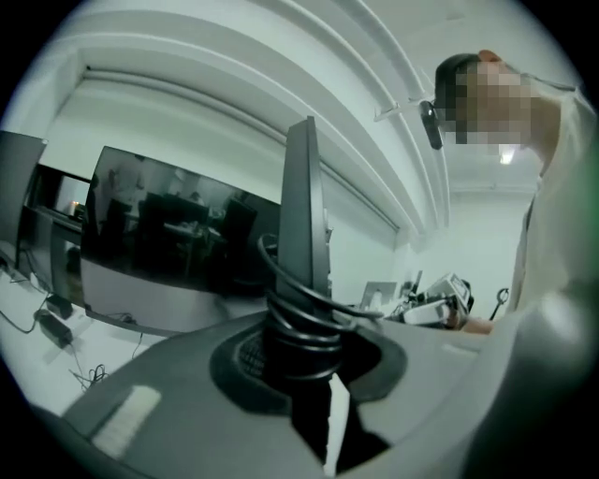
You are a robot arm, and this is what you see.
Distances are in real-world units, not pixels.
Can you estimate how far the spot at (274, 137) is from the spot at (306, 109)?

9.8 inches

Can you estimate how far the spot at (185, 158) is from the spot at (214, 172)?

6.3 inches

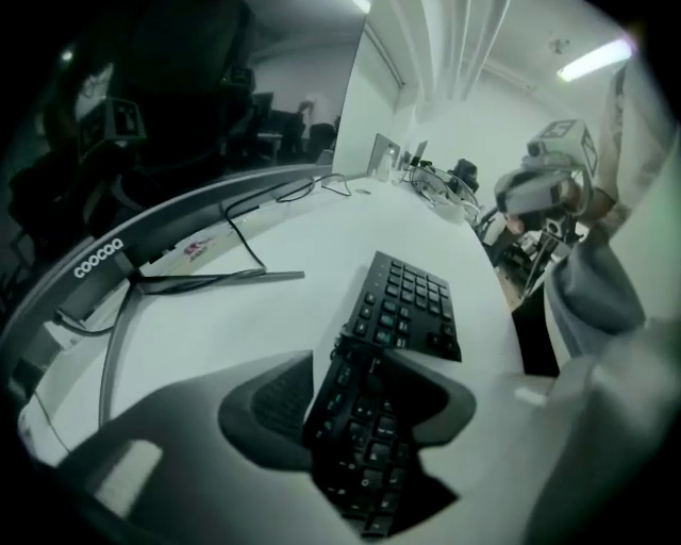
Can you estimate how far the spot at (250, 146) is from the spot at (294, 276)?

6.1 inches

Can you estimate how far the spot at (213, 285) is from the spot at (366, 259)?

9.0 inches

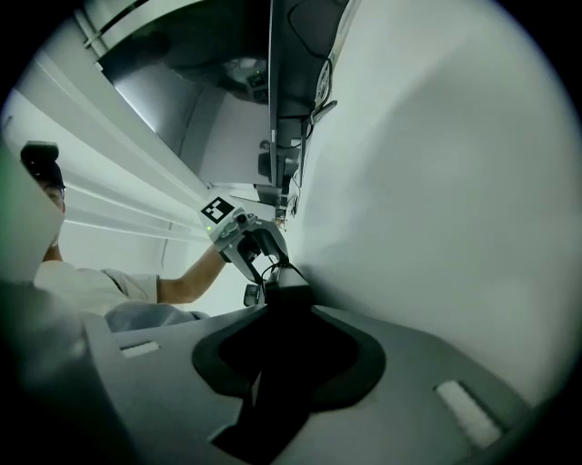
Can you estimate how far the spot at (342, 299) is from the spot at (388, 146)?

5.1 inches

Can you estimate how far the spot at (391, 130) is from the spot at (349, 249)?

3.9 inches

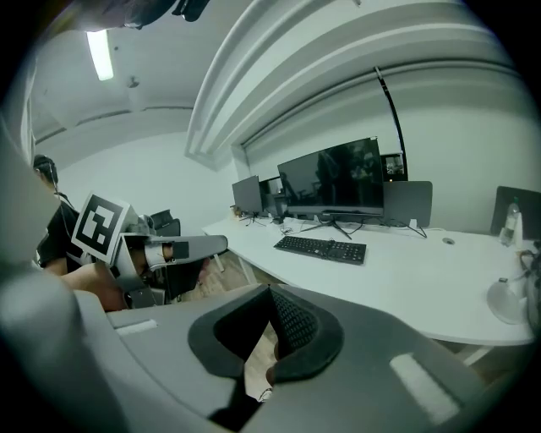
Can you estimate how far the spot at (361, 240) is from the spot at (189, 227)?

92.8 inches

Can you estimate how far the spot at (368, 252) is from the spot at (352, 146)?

18.6 inches

